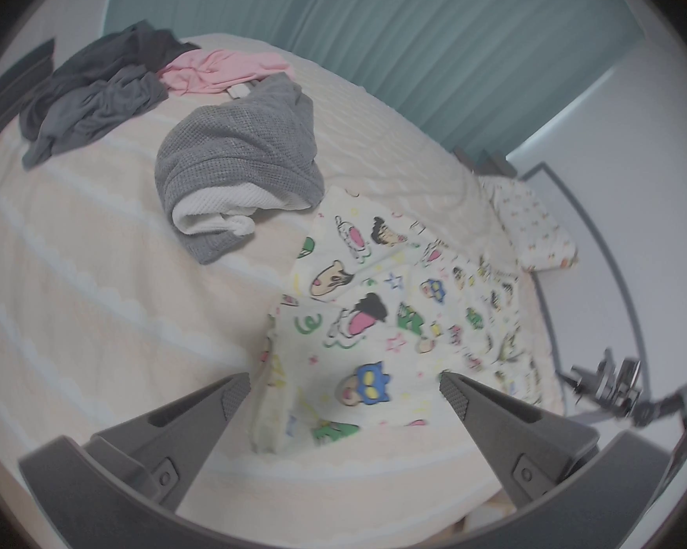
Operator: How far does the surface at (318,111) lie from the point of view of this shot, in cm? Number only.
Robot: 39.5
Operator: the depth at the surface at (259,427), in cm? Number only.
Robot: 11.9
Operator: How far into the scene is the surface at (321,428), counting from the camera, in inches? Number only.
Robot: 5.5
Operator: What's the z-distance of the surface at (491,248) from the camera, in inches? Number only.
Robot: 22.4
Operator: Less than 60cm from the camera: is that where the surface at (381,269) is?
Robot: Yes.
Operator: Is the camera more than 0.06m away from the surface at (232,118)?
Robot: Yes.
